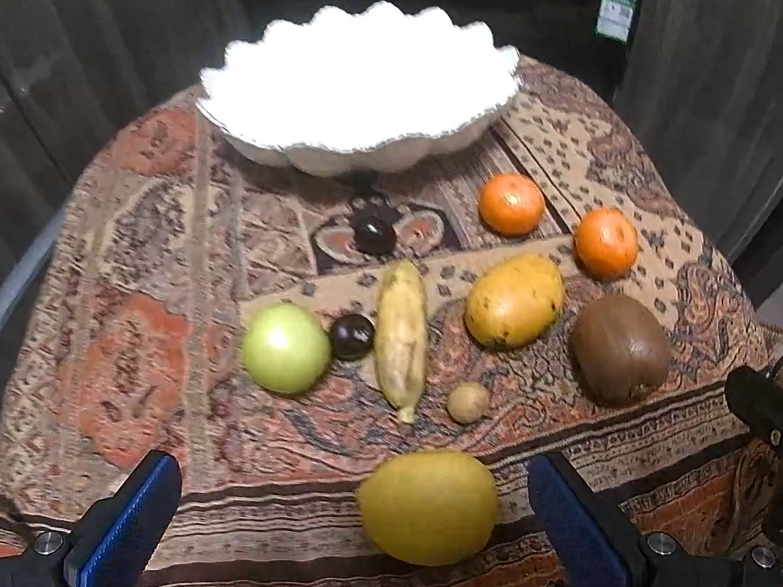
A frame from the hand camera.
Operator: Which way should I push the green apple near [284, 348] to get it closer to the banana near [403, 321]: left or right, from the camera's view?
Robot: Right
Operator: Once the picture is given a quarter turn to the right, is the lemon near [426, 504] positioned higher or lower than the green apple near [284, 348]?
Robot: Lower
Operator: If the robot must leave behind whichever item appears nearer the bottom of the photo, which of the green apple near [284, 348] or the lemon near [426, 504] does it take?
Robot: The green apple
